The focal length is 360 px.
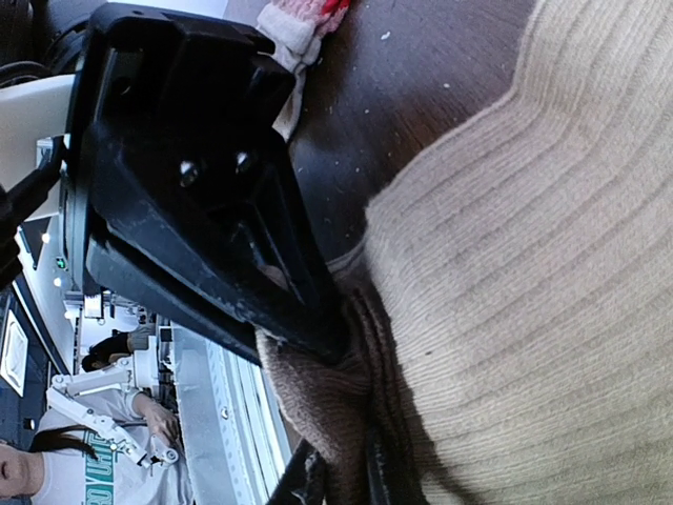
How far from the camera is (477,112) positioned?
0.246 ft

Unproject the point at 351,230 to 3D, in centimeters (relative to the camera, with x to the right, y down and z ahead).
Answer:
(0.4, -0.6, 11.8)

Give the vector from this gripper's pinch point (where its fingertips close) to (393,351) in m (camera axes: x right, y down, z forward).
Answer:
(0.012, -0.028, 0.000)

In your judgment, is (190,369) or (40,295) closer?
(190,369)

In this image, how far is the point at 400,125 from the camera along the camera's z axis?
0.10 meters

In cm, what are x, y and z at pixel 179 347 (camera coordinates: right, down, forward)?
(-26.8, 16.2, 53.6)

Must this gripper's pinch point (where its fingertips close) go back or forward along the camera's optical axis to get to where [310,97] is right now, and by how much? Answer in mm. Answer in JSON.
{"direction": "forward", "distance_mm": 60}

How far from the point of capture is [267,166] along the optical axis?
0.368 feet

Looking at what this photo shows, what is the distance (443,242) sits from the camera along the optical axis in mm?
81

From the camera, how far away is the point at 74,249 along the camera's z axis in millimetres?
97

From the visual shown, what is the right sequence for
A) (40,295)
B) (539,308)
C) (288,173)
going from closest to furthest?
(539,308), (288,173), (40,295)

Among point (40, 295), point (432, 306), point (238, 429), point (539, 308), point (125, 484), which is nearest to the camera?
point (539, 308)

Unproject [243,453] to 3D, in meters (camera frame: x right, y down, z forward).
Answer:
(-0.066, 0.137, 0.207)

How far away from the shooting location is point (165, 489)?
73.8 centimetres

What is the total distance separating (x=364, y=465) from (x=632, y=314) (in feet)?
0.21

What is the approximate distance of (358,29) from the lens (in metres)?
0.12

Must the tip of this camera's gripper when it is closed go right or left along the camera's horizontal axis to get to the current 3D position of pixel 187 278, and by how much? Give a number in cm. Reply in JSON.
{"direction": "left", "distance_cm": 3.9}

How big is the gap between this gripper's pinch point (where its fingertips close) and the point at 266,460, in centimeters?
12.0

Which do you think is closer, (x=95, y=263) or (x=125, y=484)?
(x=95, y=263)

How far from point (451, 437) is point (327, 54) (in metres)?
0.15

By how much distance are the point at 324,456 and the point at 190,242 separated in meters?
0.06

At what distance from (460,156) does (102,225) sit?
100mm

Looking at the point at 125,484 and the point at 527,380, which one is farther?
the point at 125,484

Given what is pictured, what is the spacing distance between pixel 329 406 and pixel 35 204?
0.392 feet

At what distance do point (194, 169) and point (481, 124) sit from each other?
0.08m

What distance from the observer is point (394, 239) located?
0.10m

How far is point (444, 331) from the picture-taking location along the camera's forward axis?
0.08m
